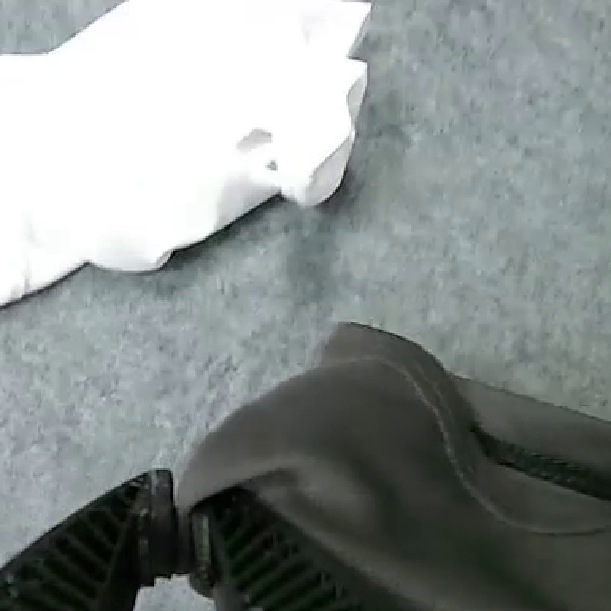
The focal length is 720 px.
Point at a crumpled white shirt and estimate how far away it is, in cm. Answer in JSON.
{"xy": [97, 151], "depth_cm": 30.8}
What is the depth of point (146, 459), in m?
0.317
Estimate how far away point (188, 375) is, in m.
0.321
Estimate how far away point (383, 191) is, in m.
0.323
